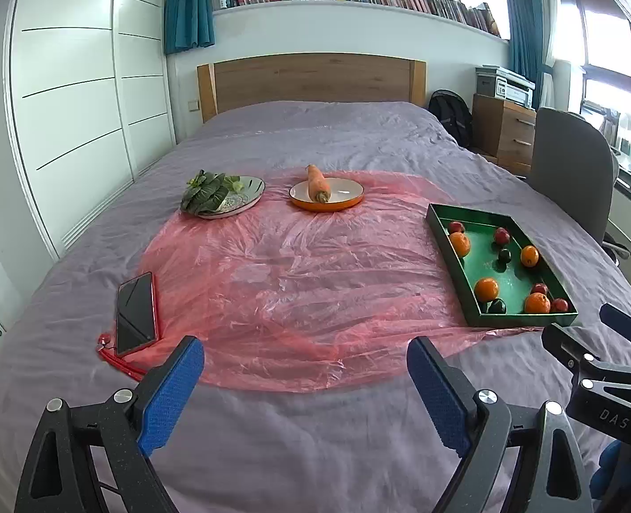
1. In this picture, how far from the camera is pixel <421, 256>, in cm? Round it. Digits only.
42
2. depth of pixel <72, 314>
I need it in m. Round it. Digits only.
0.32
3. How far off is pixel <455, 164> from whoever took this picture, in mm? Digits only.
888
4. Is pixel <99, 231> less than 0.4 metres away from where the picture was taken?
No.
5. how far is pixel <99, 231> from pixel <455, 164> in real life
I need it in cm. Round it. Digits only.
117
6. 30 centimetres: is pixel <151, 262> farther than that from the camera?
Yes.
